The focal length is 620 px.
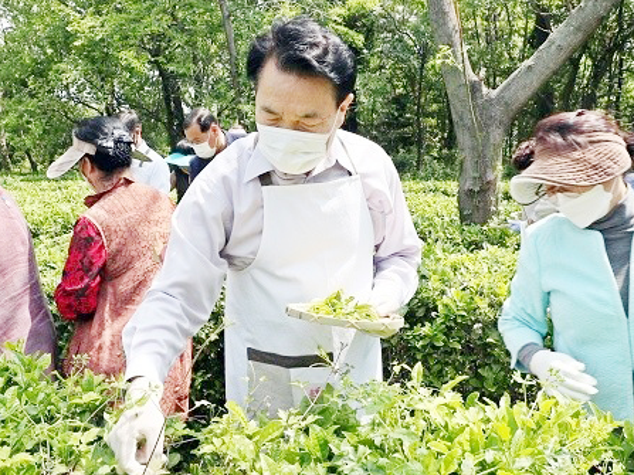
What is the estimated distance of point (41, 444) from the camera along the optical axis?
151 cm

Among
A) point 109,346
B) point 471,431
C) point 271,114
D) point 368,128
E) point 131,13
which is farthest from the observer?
point 368,128

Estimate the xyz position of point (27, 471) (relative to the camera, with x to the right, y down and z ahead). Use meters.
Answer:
(-0.64, 0.51, 1.35)

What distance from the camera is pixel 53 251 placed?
478cm

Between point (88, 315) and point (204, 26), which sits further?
point (204, 26)

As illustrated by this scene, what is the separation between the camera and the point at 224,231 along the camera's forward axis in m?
1.83

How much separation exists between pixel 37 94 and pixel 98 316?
17.9 metres

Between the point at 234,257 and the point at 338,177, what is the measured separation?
411 millimetres

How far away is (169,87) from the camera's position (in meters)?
18.9

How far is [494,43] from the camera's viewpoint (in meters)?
18.2

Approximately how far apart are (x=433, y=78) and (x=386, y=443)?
1922cm

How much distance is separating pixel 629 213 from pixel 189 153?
512 cm

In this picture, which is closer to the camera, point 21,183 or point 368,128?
point 21,183

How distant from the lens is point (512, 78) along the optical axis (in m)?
5.15

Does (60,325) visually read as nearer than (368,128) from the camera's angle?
Yes

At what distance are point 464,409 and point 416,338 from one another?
1.77m

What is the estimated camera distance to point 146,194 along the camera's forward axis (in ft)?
8.78

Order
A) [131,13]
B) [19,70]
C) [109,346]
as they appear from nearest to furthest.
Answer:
[109,346], [131,13], [19,70]

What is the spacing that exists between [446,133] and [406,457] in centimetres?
2211

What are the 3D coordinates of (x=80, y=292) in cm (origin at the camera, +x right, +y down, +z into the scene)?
(-94, 22, 242)

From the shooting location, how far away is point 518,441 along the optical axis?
1414mm

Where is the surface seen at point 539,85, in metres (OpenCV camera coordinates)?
(1.78, -1.21, 5.03)

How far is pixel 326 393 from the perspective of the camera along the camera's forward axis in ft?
5.27
